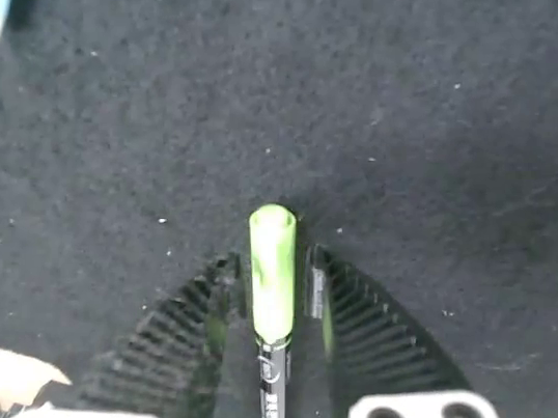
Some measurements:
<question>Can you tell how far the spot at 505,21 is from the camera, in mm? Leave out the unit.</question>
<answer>98</answer>
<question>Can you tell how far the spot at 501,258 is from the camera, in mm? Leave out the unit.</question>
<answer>128</answer>
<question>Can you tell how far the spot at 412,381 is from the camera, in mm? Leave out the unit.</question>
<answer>88</answer>
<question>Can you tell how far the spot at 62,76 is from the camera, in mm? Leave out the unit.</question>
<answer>116</answer>
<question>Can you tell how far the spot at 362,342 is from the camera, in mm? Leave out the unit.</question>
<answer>98</answer>
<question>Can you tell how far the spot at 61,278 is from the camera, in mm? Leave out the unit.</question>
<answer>152</answer>
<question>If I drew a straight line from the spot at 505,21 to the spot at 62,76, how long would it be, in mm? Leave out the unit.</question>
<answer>102</answer>
